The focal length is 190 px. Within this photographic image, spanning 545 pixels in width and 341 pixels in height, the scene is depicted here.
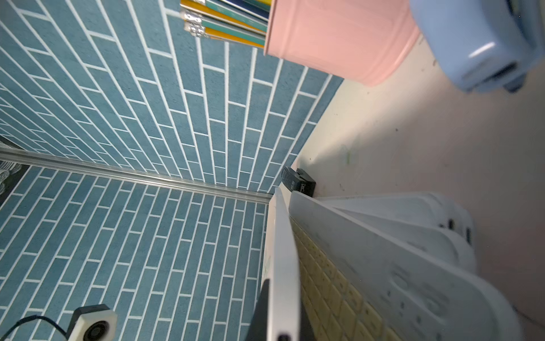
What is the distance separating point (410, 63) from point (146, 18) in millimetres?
318

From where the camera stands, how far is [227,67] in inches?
12.11

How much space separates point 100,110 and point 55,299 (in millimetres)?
508

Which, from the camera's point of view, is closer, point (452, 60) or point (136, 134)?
point (452, 60)

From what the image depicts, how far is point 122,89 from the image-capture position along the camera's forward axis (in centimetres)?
37.3

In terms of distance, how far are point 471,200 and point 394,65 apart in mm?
123

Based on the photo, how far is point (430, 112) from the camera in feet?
0.419

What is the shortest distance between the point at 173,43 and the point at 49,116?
0.445m

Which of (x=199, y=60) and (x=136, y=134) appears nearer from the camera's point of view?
(x=199, y=60)

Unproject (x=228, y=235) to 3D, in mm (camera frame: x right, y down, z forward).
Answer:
(-169, 201, 699)

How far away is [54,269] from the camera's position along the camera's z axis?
0.551m

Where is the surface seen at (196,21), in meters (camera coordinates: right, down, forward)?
(-0.071, -0.130, 0.172)

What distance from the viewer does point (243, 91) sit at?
34.6cm

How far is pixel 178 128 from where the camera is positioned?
0.463m

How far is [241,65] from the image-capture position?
0.302 m

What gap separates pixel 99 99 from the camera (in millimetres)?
401

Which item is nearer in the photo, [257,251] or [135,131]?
[135,131]
